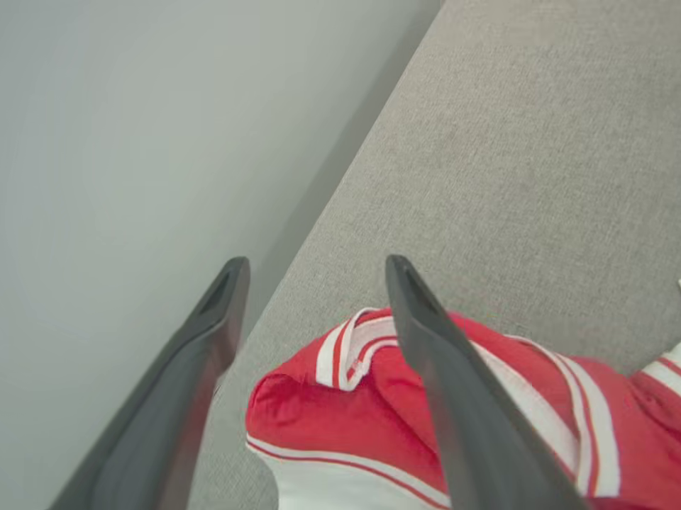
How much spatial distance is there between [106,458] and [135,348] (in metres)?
0.447

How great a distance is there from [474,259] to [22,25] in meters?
0.376

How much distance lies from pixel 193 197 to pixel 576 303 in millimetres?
386

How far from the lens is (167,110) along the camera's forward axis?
33.8cm

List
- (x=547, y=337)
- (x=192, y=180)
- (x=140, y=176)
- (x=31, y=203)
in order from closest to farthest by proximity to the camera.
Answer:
(x=547, y=337), (x=31, y=203), (x=140, y=176), (x=192, y=180)

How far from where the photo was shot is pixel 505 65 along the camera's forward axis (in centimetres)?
31.9

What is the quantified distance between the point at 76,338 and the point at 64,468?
203 mm

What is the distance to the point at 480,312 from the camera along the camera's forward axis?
0.245 metres

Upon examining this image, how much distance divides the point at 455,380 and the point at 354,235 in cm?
23.0

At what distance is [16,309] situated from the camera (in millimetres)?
291

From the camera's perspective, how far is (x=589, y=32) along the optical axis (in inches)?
12.09

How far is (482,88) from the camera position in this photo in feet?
1.039

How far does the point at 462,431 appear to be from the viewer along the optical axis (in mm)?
66

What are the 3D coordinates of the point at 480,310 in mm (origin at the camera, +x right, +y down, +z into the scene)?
(94, 38, 245)

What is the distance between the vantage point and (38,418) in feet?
1.147

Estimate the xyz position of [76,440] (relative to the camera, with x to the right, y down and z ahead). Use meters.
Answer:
(-0.336, 0.240, 0.405)

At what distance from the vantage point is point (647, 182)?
0.809ft

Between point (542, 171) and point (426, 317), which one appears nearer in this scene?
point (426, 317)

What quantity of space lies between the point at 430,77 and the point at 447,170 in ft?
0.368

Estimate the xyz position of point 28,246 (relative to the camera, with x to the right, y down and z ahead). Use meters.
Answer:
(-0.281, -0.008, 0.279)

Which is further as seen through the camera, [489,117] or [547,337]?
[489,117]

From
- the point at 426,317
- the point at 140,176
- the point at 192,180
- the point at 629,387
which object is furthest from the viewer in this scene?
the point at 192,180
